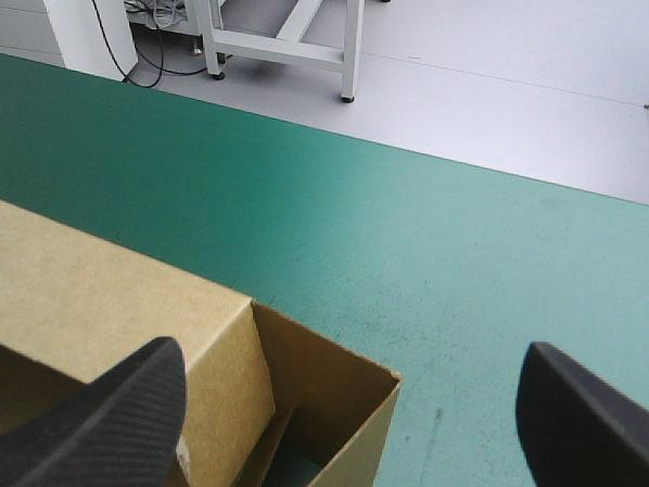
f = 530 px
Along the tool axis, the box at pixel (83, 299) sits beyond the tool tip by 174 mm.
To line up with the box, the gripper must shift left.
